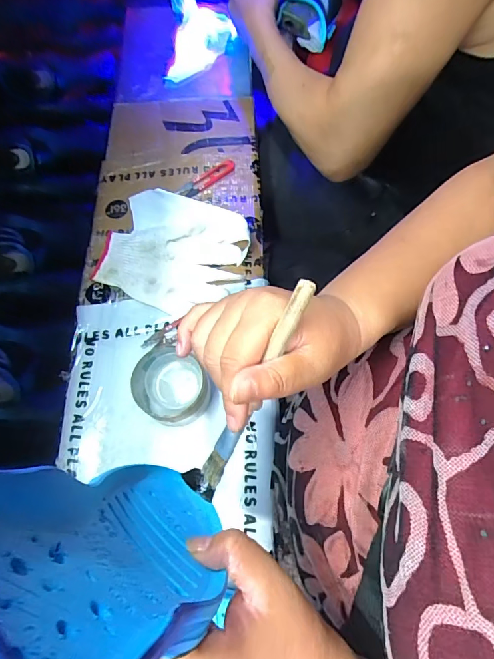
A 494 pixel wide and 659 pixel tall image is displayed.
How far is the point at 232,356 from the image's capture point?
23.7 cm

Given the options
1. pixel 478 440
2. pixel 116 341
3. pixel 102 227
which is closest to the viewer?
pixel 478 440

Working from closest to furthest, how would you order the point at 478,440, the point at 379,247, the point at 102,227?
the point at 478,440 < the point at 379,247 < the point at 102,227

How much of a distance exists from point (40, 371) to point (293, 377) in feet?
1.511

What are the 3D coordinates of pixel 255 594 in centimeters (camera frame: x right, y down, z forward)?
(0.5, 14.2, 21.8)

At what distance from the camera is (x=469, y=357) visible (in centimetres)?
20.6

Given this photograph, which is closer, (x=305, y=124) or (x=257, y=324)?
(x=257, y=324)

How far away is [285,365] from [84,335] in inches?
14.82

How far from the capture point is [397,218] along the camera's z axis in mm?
700

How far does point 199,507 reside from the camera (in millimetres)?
278

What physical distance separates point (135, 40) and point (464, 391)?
2.851 feet

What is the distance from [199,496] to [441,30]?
1.673 ft

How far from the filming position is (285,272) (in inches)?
22.73

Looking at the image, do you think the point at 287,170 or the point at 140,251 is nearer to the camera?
the point at 140,251

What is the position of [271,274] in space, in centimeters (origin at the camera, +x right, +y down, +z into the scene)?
(3.5, -7.7, 57.1)

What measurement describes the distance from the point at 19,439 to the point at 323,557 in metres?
0.637

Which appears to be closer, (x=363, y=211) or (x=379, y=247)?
(x=379, y=247)

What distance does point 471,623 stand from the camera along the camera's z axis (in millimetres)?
162

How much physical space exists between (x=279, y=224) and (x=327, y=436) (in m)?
0.469

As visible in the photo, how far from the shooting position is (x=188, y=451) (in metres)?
0.479

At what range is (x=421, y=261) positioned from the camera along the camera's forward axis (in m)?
0.301

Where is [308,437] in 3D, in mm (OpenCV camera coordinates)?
(52, 92, 347)

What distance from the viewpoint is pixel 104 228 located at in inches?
23.52
